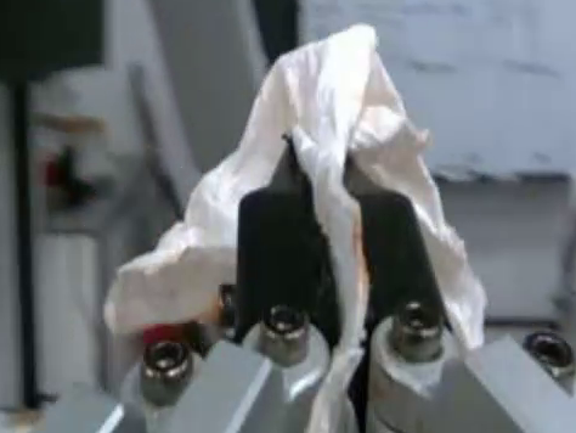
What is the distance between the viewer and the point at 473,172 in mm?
2802

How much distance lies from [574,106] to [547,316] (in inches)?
31.39

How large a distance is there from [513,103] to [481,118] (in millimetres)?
160

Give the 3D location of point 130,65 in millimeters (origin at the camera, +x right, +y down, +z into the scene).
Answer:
(-727, -524, 2678)

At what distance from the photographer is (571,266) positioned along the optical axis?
6.678ft

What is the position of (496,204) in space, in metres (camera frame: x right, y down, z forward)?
(1.026, -0.047, 2.976)

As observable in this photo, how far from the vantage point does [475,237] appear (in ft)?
9.784

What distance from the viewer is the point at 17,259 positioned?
1315 millimetres

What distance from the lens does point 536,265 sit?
3.058 meters

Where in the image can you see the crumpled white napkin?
(334, 106)

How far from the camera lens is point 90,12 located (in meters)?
1.284

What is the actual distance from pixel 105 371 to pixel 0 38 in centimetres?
108.9

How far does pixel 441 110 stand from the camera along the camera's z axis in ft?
9.044

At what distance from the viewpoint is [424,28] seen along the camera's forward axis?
2695mm
